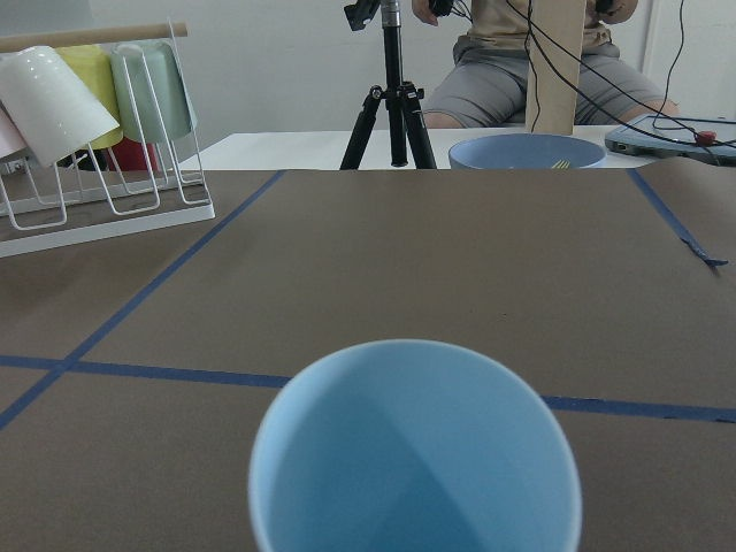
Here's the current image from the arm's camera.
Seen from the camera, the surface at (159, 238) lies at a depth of 0.49 meters.
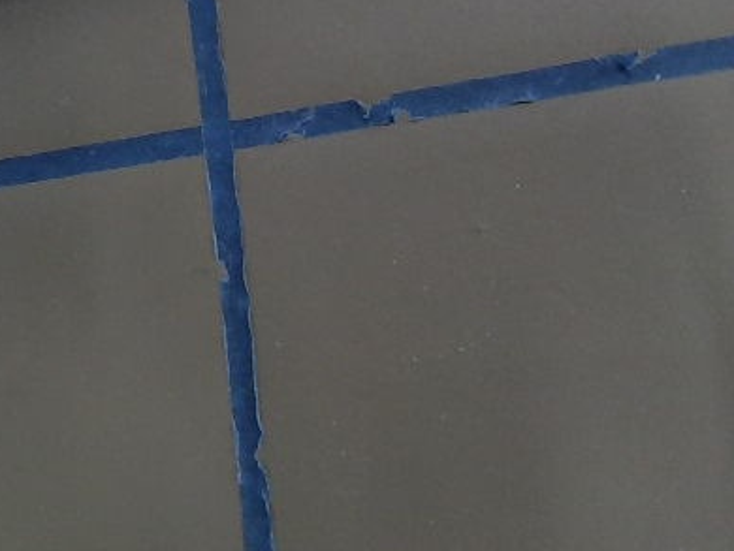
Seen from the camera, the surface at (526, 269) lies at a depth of 0.27 meters.
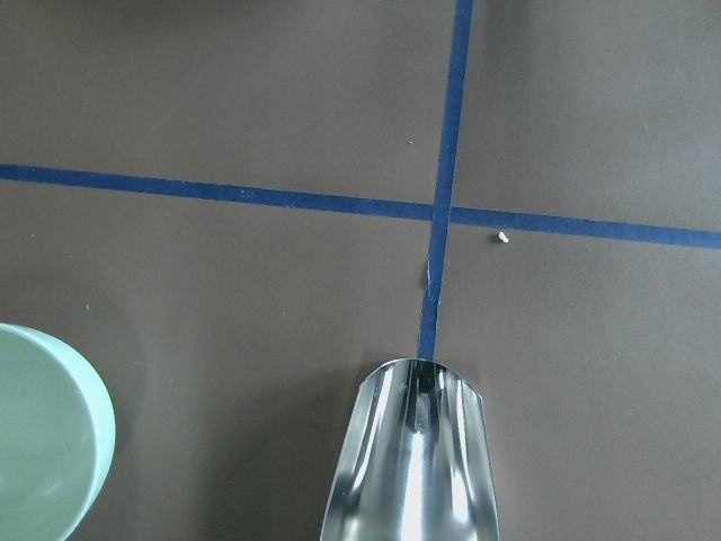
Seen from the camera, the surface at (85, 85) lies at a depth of 0.33 meters.
